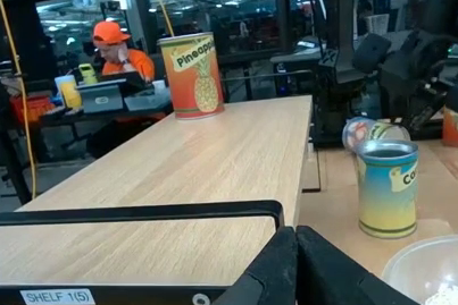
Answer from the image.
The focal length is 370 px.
**Question:** Can you tell me how I should move the hand, sideways, vertically and forward or back, to get to the pineapple label at <193, 75>?
**Answer:** Left 9.0cm, then up 1.8cm, then forward 36.7cm.

